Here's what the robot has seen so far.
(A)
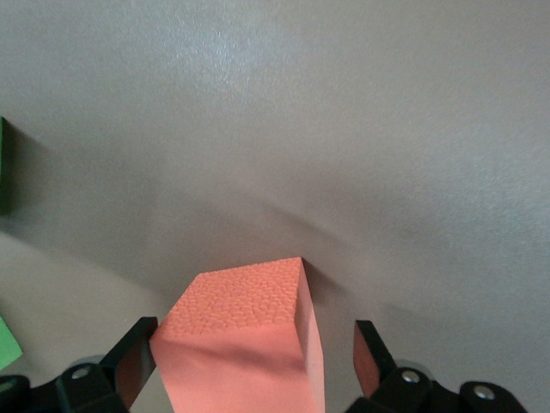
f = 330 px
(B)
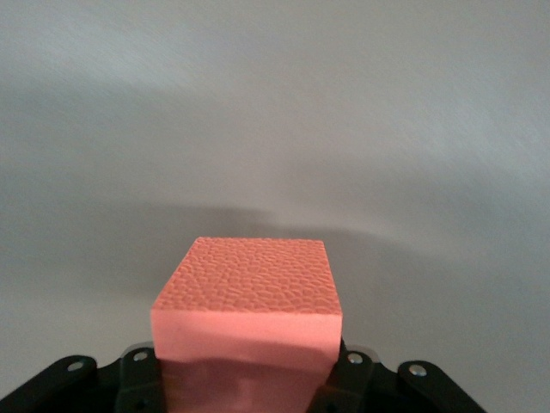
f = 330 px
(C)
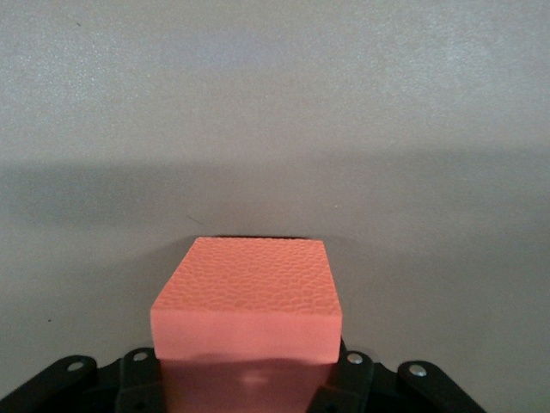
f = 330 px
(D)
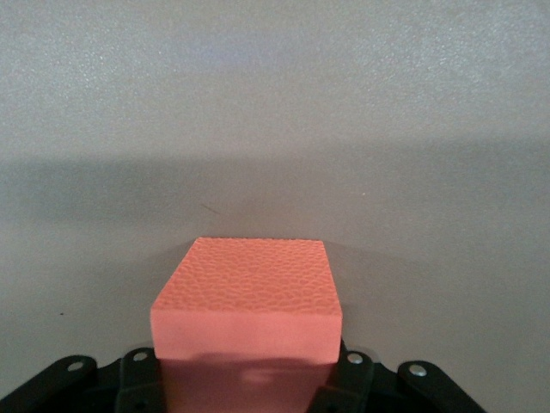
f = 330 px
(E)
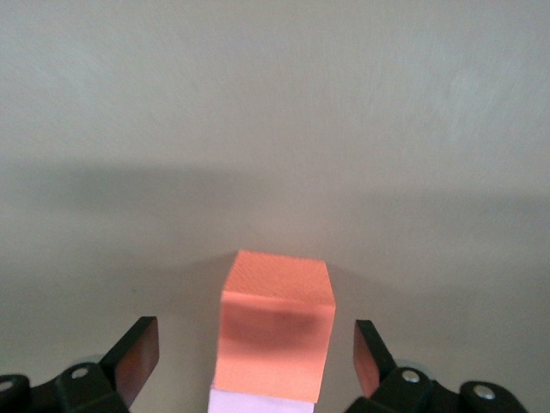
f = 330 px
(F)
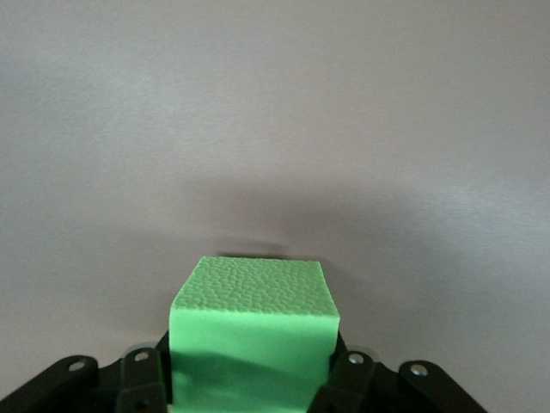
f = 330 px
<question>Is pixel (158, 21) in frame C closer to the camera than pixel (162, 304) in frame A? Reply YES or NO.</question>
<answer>YES</answer>
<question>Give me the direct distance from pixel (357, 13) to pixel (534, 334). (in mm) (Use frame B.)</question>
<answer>244 mm</answer>
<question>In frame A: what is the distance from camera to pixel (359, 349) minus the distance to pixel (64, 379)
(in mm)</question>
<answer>38 mm</answer>
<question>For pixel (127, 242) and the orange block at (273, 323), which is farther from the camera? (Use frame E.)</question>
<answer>Pixel (127, 242)</answer>
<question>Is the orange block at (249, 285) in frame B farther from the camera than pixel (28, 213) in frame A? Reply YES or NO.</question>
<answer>NO</answer>
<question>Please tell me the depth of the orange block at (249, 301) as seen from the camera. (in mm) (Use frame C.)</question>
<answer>108 mm</answer>
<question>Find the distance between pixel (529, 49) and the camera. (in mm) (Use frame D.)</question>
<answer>131 mm</answer>
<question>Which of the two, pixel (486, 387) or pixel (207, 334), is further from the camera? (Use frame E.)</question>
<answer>Pixel (207, 334)</answer>
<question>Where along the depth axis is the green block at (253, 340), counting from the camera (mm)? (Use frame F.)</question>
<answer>114 mm</answer>
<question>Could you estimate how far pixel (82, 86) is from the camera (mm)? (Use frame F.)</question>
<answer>178 mm</answer>
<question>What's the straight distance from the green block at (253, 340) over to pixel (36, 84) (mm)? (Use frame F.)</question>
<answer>176 mm</answer>
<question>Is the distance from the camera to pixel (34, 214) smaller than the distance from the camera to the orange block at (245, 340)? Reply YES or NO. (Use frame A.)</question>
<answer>NO</answer>
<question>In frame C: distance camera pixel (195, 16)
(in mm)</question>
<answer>141 mm</answer>
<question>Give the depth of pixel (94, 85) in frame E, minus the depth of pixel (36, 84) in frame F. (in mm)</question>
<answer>31 mm</answer>
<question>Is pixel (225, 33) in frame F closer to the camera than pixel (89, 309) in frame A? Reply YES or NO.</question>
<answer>YES</answer>
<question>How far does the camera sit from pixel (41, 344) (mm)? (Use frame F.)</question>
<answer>196 mm</answer>
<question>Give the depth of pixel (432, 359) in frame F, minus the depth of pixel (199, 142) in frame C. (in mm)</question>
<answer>52 mm</answer>
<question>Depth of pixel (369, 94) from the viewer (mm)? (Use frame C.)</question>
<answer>151 mm</answer>
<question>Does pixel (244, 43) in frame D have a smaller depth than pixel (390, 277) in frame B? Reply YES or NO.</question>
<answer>YES</answer>
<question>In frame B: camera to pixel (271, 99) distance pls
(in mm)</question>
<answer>199 mm</answer>
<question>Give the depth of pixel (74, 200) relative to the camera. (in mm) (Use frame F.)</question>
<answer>186 mm</answer>
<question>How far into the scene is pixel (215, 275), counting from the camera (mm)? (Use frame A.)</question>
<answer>180 mm</answer>
